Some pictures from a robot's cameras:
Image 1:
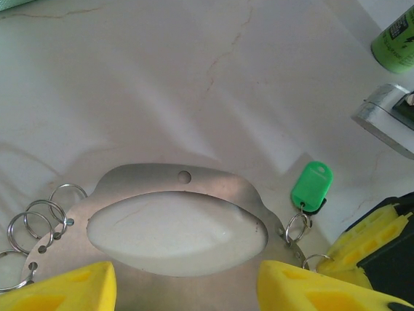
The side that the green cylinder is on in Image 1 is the right.
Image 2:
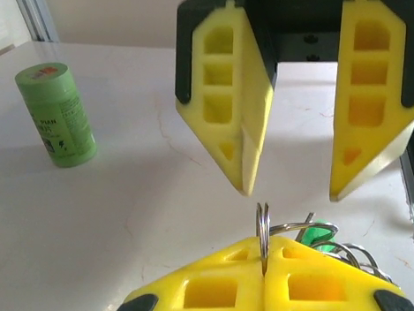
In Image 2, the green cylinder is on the left.
